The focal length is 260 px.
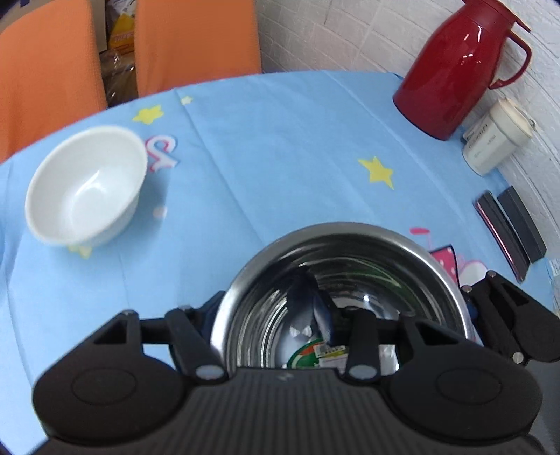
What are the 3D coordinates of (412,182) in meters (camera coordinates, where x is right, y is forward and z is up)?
(0.159, 0.306, 0.065)

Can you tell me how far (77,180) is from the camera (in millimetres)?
180

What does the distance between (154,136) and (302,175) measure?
167 mm

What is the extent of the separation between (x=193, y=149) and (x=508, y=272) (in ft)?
1.483

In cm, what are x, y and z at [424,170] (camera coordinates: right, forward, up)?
(19.3, 32.9, 8.9)

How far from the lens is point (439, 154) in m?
0.368

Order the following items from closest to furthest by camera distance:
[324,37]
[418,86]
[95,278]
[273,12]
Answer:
[95,278]
[418,86]
[324,37]
[273,12]

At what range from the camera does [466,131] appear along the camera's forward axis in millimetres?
409

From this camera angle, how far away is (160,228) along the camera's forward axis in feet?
0.647

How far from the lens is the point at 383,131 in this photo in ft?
1.143

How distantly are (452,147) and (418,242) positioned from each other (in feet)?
0.905

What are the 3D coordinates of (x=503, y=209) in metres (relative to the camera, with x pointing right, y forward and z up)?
(0.396, 0.357, 0.044)

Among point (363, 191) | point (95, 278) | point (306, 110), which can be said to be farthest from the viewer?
point (306, 110)

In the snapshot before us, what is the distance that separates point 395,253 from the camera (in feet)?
0.467

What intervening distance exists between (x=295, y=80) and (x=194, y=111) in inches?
6.95

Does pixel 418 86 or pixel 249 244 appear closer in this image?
pixel 249 244

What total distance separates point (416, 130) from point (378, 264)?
344mm

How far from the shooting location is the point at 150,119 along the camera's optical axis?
0.821 ft

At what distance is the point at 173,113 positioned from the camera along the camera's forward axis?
0.263 metres

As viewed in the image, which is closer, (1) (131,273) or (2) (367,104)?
(1) (131,273)

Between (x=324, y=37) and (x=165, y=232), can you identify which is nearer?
(x=165, y=232)

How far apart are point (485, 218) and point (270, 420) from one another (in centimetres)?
41.0

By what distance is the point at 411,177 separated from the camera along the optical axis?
0.312m
